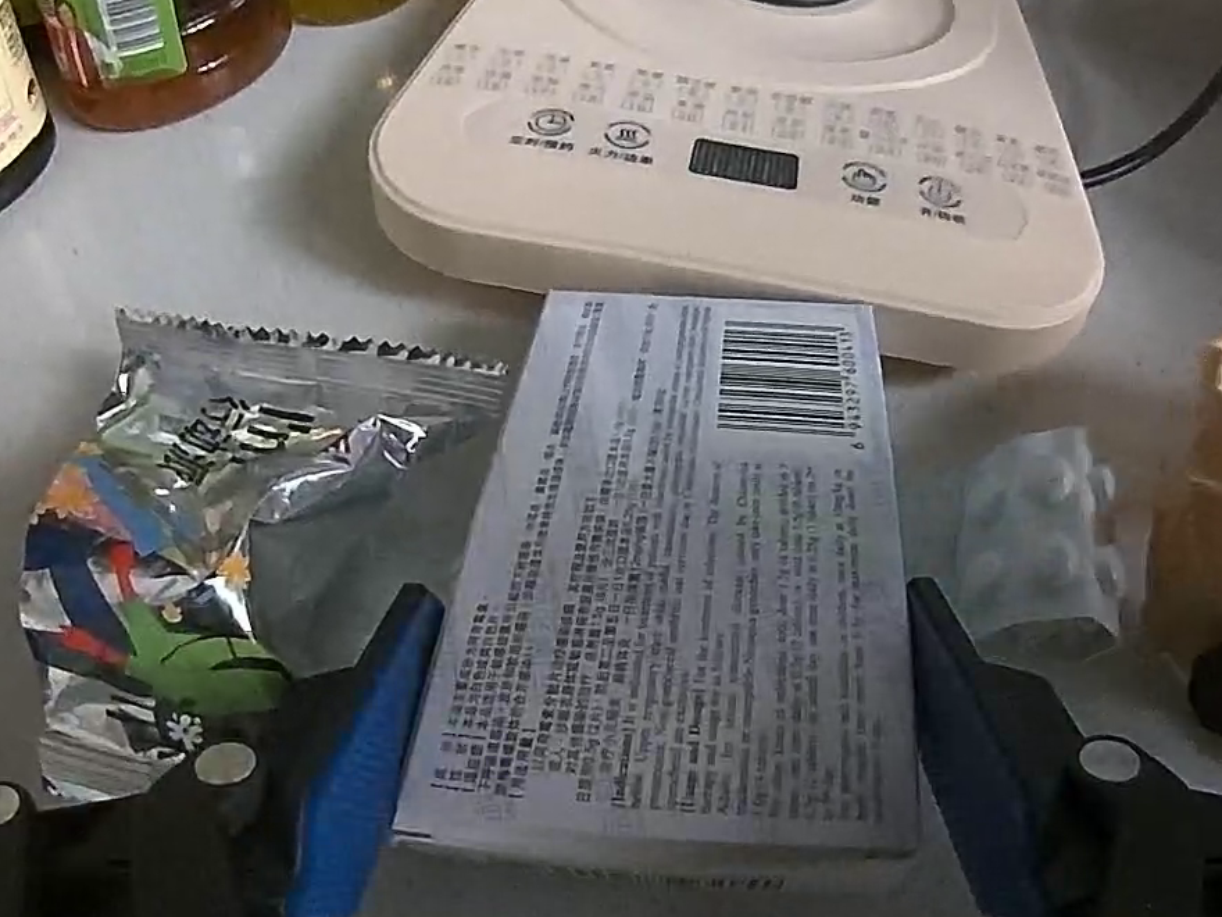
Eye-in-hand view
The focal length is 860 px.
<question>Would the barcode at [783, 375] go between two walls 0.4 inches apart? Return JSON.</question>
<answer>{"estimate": false}</answer>
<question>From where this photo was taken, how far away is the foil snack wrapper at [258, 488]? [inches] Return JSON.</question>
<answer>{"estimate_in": 4.6}</answer>
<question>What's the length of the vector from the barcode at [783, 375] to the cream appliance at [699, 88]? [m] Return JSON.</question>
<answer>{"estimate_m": 0.093}</answer>
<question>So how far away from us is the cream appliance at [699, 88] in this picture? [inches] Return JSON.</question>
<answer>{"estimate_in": 8.0}</answer>
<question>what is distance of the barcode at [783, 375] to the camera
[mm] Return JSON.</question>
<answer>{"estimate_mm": 145}</answer>
